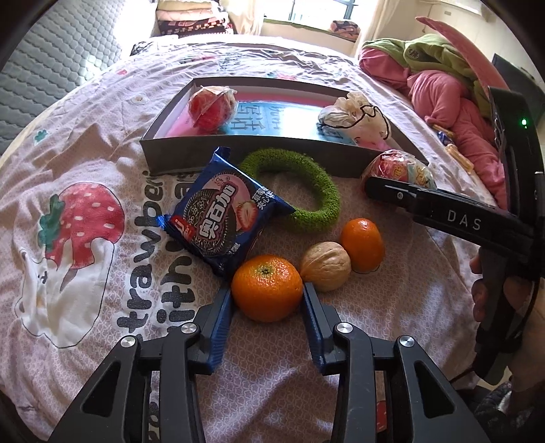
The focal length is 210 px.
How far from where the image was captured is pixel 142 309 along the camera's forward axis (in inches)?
4.00

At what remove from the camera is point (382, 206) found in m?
0.177

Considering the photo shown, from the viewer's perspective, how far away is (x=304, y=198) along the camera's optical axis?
6.36 inches

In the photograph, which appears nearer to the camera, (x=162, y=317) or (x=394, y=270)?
(x=162, y=317)

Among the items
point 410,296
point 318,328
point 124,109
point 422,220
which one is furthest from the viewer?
point 124,109

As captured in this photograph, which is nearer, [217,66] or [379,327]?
[379,327]

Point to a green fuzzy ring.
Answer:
(299, 189)

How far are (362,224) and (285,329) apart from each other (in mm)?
86

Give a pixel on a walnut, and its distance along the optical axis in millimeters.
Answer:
[325,266], 121 millimeters

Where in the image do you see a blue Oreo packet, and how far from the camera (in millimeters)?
(222, 211), 119 millimeters

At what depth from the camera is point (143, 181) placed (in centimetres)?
14.9

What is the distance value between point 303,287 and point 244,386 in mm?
64

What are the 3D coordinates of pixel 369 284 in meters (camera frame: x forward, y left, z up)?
(0.135, -0.071, -0.036)

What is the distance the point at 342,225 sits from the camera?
158 mm

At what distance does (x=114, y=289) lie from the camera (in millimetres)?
103

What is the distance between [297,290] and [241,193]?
0.062 metres

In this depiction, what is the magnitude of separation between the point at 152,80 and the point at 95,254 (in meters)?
0.407

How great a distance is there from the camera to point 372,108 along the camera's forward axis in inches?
8.36

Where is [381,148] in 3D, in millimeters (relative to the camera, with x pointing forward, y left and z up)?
(236, -150, 114)

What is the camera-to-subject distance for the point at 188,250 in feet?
0.414

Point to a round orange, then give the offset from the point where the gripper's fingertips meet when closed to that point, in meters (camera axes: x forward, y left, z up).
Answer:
[267,288], offset (-0.030, 0.001, 0.008)
